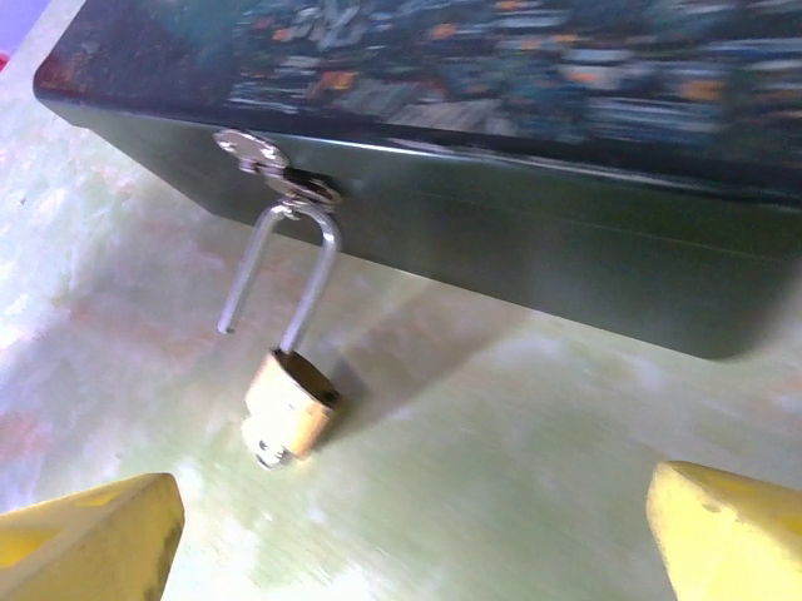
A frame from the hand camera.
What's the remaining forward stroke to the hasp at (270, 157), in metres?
about 0.053 m
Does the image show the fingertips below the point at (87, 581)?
no
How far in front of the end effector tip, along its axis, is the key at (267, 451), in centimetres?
about 6.9 cm
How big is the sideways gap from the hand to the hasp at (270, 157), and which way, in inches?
1.4 in left
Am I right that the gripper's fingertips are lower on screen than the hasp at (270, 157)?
yes
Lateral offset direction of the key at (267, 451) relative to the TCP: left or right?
left
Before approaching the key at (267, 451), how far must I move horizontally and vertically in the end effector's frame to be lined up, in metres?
0.052 m left, 0.052 m down
